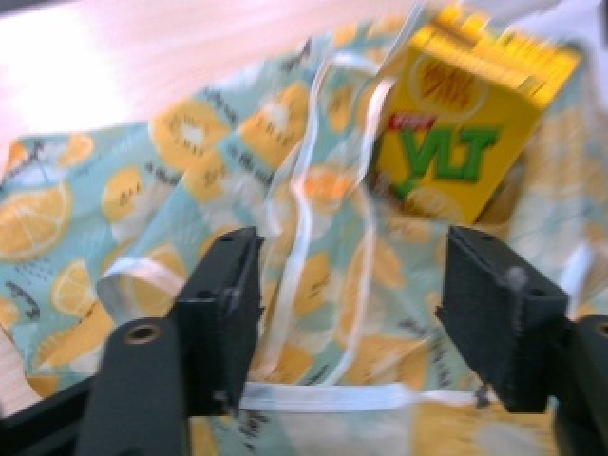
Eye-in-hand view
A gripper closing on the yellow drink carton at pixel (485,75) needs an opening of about 60 mm.
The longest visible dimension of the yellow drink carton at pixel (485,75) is 94 mm.
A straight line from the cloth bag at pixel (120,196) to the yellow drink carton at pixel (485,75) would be 181 mm long.
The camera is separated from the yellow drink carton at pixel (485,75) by 162 mm.
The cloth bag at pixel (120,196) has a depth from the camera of 212 mm.
